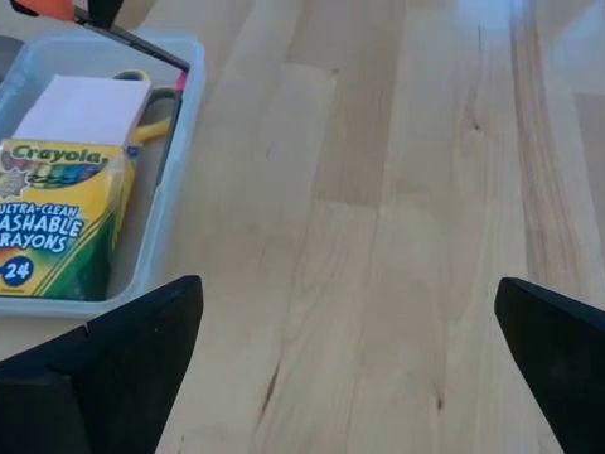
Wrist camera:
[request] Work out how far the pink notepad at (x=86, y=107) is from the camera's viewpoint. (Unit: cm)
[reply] 29.6 cm or so.
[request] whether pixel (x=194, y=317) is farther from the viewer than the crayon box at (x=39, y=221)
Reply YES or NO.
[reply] NO.
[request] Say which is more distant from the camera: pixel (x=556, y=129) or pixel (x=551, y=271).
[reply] Pixel (x=556, y=129) is the farther one.
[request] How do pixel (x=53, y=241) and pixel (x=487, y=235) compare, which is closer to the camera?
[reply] Pixel (x=53, y=241).
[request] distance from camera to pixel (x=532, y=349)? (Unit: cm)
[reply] Its depth is about 9.0 cm.
